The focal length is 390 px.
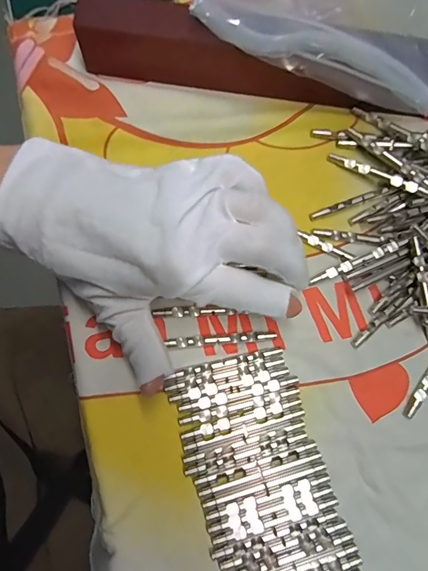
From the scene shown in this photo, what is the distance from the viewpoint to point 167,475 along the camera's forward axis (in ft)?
0.677

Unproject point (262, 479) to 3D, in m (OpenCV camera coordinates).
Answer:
(0.026, 0.103, 0.207)

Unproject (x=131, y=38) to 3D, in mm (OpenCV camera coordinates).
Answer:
(-50, -149, 235)

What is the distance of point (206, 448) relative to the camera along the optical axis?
209 millimetres

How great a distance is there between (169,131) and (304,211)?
0.099 m

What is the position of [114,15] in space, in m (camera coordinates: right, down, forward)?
(-0.057, -0.155, 0.225)

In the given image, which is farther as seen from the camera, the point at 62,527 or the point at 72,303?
the point at 62,527

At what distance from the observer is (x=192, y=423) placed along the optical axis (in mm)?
212

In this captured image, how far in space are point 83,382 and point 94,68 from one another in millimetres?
201

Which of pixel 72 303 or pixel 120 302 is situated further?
pixel 72 303

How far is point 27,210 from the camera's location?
185mm

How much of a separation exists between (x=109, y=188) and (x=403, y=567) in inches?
9.74

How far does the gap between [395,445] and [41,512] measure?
1.048ft

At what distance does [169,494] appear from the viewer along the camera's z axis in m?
0.204

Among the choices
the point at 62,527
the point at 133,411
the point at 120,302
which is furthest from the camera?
the point at 62,527

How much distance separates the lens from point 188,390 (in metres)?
0.215

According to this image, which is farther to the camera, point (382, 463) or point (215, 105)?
point (215, 105)

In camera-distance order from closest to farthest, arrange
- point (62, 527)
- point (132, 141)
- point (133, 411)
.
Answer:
1. point (133, 411)
2. point (132, 141)
3. point (62, 527)

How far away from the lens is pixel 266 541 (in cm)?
20.0

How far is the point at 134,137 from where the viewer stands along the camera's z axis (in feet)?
0.802

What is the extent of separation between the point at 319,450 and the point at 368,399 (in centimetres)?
4.1

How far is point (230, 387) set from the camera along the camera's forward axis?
8.55 inches

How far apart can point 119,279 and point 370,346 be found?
15.0 cm
